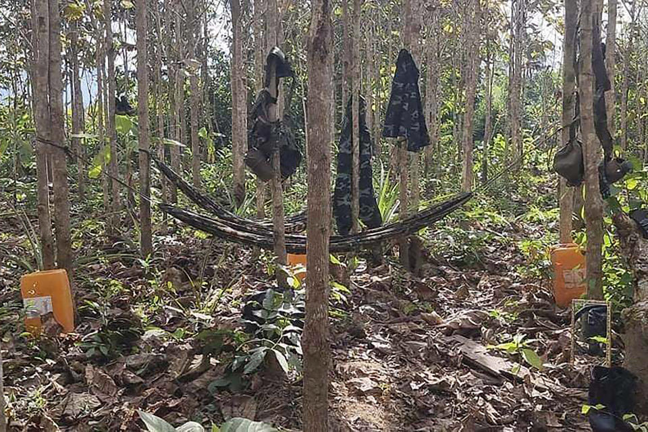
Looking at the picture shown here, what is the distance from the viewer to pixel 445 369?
3.60 metres

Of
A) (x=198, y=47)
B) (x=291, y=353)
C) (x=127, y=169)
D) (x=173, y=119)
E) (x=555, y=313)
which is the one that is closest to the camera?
(x=291, y=353)

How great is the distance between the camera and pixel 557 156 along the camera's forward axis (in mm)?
3926

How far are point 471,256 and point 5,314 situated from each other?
4200 millimetres

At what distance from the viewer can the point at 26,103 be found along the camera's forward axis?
586 inches

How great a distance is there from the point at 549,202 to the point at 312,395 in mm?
9060

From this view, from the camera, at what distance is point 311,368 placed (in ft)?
7.79

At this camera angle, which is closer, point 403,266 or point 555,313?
point 555,313

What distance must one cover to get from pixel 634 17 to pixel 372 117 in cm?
554

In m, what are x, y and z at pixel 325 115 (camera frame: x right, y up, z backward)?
(0.00, 0.38, -2.33)

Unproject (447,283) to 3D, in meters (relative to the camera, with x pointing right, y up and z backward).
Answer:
(1.12, -0.62, -5.65)

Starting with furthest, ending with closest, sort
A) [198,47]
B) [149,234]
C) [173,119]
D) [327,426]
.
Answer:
1. [198,47]
2. [173,119]
3. [149,234]
4. [327,426]

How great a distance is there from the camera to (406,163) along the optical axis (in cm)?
574

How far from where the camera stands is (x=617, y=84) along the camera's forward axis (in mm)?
14055

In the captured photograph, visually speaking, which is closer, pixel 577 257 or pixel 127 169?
pixel 577 257

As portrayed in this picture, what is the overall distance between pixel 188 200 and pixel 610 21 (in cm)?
582

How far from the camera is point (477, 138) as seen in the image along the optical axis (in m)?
20.9

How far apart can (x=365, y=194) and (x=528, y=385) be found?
9.62ft

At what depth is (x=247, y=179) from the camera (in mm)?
10672

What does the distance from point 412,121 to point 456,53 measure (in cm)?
1056

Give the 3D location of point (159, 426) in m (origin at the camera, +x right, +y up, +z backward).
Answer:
(-0.53, -0.68, -2.01)

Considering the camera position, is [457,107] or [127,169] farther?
[457,107]

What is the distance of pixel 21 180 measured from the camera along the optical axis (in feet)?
35.2
